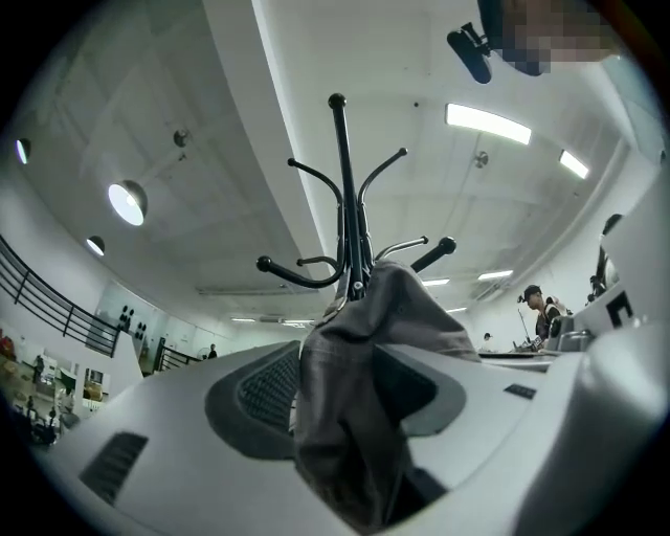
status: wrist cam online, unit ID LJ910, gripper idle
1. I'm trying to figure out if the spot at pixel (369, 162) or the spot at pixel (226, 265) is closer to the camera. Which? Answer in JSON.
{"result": "spot at pixel (369, 162)"}
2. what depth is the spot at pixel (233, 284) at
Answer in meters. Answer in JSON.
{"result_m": 4.57}
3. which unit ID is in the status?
LJ910
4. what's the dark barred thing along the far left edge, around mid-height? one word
Railing
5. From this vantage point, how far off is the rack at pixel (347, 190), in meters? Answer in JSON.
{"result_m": 0.20}
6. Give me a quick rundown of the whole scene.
A fisheye view inside a bright, white-walled indoor space, with a black stand with curved, ball-tipped arms in the middle and dark grey fabric draped from it. There are ceiling lights overhead, a dark railing on the left, and a person in a cap on the right. A pale surface with dark mesh-like panels fills much of the foreground.
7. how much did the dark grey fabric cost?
Can't tell its price from a photo.
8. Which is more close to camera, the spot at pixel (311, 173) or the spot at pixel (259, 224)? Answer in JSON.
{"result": "spot at pixel (311, 173)"}
